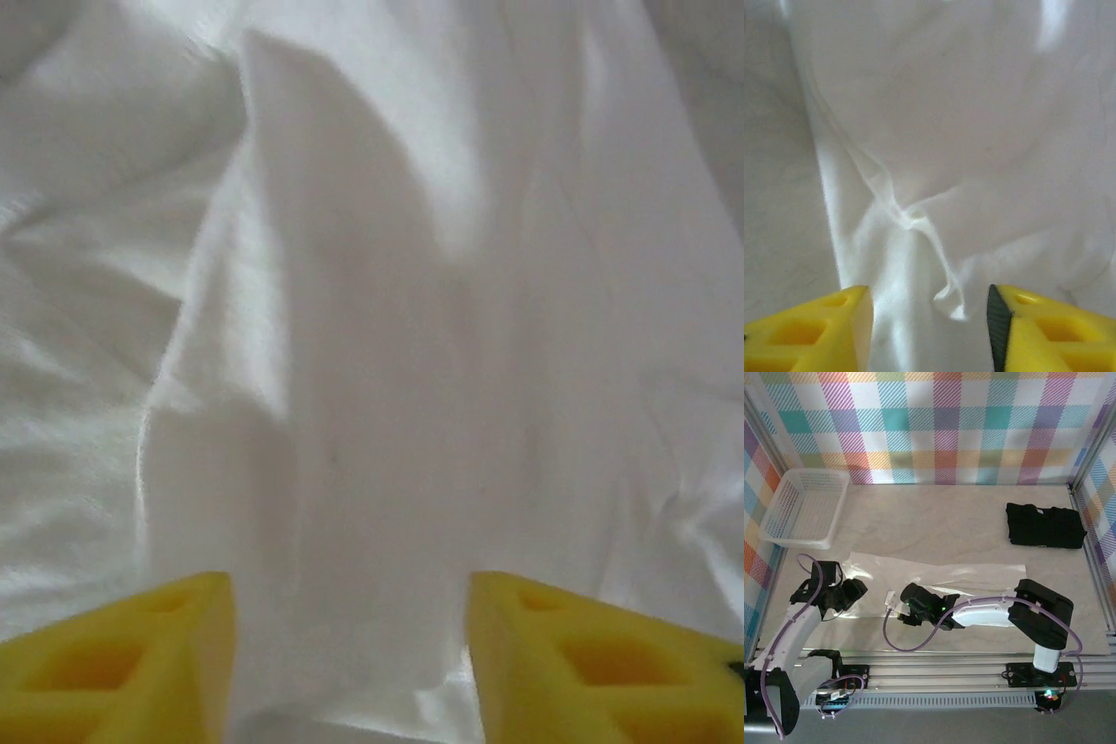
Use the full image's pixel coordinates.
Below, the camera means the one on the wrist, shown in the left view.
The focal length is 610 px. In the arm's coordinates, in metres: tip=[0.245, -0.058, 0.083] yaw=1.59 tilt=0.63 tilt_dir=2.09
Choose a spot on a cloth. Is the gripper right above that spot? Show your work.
Cloth: pixel (370, 357)
Where the gripper would land: (202, 481)
Offset right in the picture ~ 0.049 m
Offset up in the picture ~ 0.027 m
Picture right, in the arm's axes = (cos(yaw), sin(yaw)) = (cos(1.59), sin(1.59)) = (-0.019, 1.000)
Picture up, in the arm's axes = (-sin(yaw), cos(yaw)) = (-1.000, -0.019)
Move = offset right * picture right + offset up * picture up = 0.049 * (-0.019, 1.000) + 0.027 * (-1.000, -0.019) = (-0.028, 0.048) m
New position = tip + move = (0.245, -0.058) + (-0.028, 0.048) = (0.217, -0.010) m
Length of the move = sqrt((-0.028)**2 + 0.048**2) = 0.056 m
Lined up (within 0.02 m)? 0.056 >= 0.02, so no
